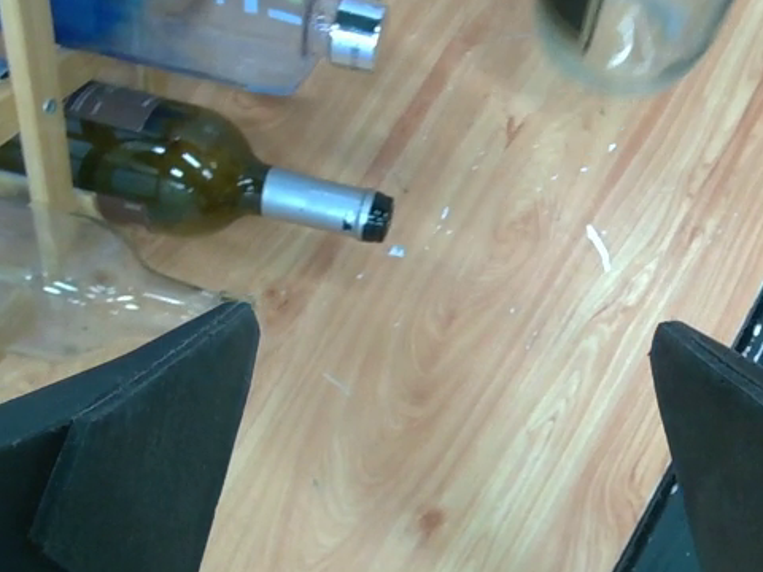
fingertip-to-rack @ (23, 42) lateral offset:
Left by 17.7 centimeters.
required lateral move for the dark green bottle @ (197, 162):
Left.
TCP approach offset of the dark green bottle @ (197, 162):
17.3 centimeters.
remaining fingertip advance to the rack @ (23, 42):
15.2 centimeters.
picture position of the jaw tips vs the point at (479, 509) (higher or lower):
Higher.
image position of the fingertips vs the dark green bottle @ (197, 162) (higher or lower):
Lower.
